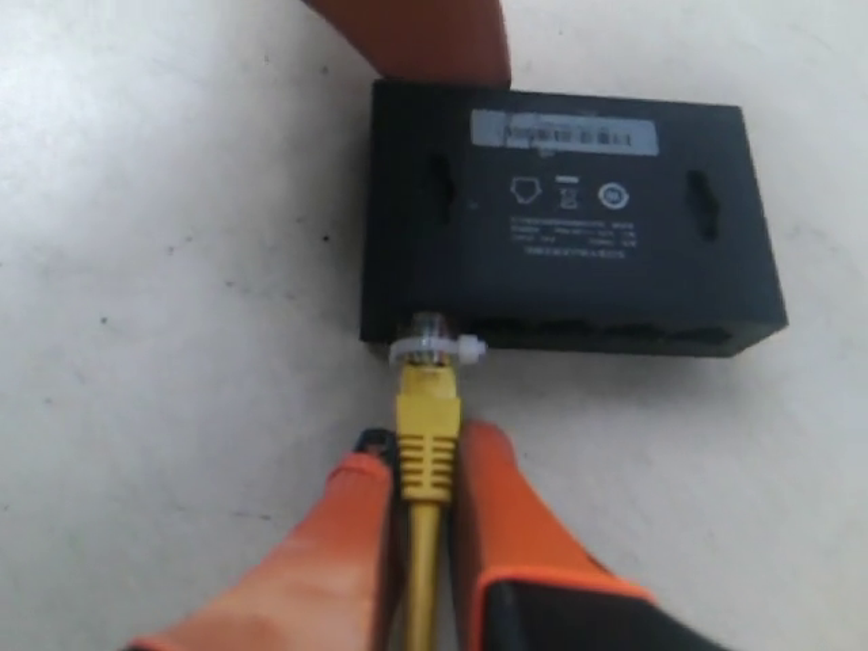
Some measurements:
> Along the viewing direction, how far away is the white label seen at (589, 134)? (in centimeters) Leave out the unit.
13.6
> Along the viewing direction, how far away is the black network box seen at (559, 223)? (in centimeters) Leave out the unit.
12.6
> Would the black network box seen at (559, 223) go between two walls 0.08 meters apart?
Yes.
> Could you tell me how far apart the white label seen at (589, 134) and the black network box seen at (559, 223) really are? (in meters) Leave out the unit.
0.023
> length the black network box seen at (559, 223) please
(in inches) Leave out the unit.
3.2
